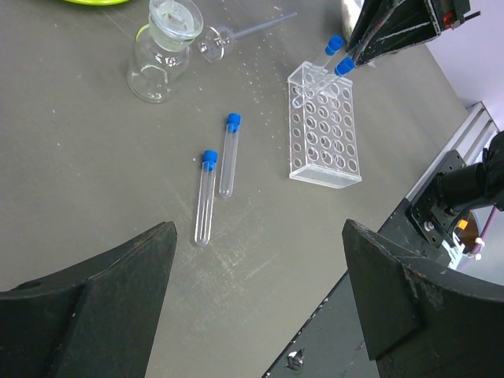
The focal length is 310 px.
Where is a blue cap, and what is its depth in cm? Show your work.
Location: (335, 43)
Opposite edges: (326, 52), (341, 37)
Size in pixels = √((341 - 326)² + (52 - 37)²) = 21 px
Real size ≈ 2.0 cm
Distance = focal length × real size / size in pixels = 310 × 2.0 / 21 = 29.5 cm
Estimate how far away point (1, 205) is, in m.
0.209
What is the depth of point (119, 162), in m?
0.255
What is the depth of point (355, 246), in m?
0.129
